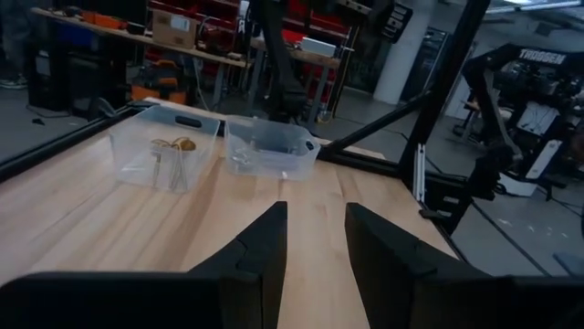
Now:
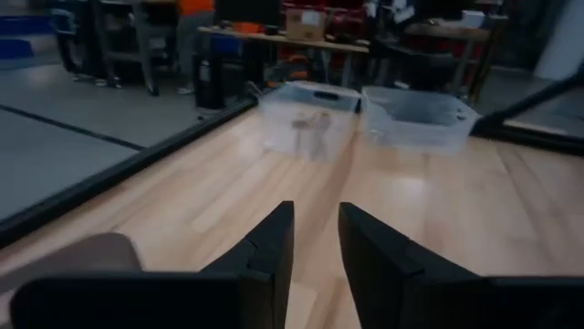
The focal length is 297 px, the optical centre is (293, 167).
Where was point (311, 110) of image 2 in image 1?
[173, 134]
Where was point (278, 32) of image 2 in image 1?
[144, 32]
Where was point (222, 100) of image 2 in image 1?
[69, 100]
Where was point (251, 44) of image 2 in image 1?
[109, 38]
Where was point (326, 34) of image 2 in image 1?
[197, 41]
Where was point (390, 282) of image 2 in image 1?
on the gripper
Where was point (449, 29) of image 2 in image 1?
[309, 55]
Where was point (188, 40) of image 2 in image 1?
[17, 22]
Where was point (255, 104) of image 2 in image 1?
[109, 125]
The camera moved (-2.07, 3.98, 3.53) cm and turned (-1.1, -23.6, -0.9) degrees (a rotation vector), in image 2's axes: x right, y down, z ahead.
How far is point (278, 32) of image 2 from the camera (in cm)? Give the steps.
In image 1: (144, 32)
Lens distortion: small
With the camera's turn undone = (144, 32) rotated by (1.1, 23.6, 0.9) degrees = (279, 38)
Shift in y = 38 - 32 = 6 px, too small to triangulate
Depth by eye ≈ 284.7 cm
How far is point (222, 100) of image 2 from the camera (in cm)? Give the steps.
In image 1: (69, 100)
Lens distortion: small
With the camera's turn undone = (69, 100) rotated by (1.1, 23.6, 0.9) degrees = (222, 104)
Shift in y = 104 - 100 = 4 px, too small to triangulate
Depth by eye ≈ 306.9 cm
